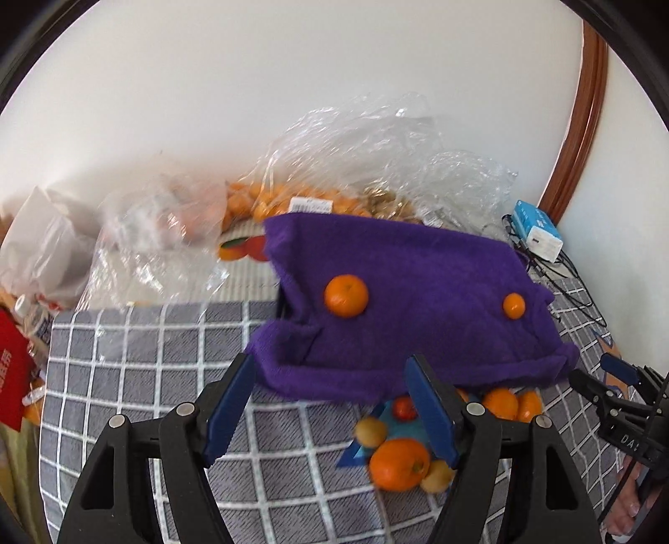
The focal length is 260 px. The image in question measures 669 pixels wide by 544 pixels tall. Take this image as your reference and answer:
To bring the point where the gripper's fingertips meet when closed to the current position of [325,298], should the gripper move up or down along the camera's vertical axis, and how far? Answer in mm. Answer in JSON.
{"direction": "up", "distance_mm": 27}

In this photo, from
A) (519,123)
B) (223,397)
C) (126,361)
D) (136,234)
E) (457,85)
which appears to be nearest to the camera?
(223,397)

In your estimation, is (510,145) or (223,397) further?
(510,145)

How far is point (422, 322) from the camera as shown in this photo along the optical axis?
251 mm

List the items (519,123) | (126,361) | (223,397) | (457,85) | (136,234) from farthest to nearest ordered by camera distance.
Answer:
(519,123) → (457,85) → (136,234) → (126,361) → (223,397)

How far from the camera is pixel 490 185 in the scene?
0.34 metres

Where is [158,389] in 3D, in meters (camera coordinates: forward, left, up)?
(0.173, 0.148, -0.085)

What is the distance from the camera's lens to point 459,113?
0.33 m

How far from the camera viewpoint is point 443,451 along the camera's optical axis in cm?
6.4

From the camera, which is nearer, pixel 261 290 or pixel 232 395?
pixel 232 395

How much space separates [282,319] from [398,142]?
0.32 meters

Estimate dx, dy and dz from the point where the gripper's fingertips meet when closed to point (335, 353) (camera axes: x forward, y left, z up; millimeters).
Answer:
(88, -5, -20)

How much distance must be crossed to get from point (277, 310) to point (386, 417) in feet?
0.41

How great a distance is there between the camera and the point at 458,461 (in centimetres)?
5.6

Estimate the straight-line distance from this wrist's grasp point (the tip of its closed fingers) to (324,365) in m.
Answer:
0.08

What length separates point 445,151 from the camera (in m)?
0.35

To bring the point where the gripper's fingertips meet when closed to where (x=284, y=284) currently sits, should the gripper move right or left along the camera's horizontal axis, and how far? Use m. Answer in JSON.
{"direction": "left", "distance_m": 0.040}

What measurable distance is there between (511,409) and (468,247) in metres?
0.23

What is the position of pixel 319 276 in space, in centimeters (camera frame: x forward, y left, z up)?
(27.6, 1.1, 1.4)

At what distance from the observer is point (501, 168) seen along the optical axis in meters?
0.32

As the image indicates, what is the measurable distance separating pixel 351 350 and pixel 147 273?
0.735 ft

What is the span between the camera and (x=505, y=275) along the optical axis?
317mm

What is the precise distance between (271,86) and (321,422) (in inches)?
16.28

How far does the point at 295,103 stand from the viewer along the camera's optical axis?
30.4 cm

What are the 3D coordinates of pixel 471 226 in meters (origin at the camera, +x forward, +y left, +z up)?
(0.355, -0.223, 0.101)

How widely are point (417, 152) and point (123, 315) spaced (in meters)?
0.45

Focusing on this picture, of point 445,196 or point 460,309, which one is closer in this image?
point 460,309
